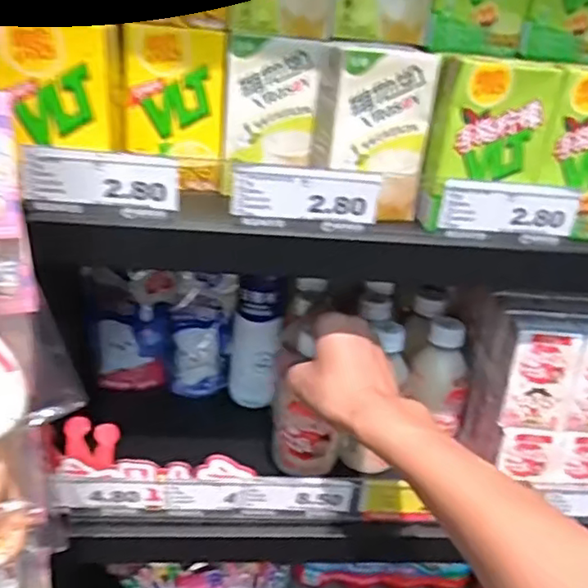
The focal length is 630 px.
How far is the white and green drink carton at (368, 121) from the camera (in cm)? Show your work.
Opposite edges: (407, 46), (377, 221)
True size ≈ 11.7 cm
Apparent size = √((407 - 377)² + (221 - 46)²) = 178 px
Depth = focal length · true size / apparent size = 630 · 11.7 / 178 = 41.4 cm
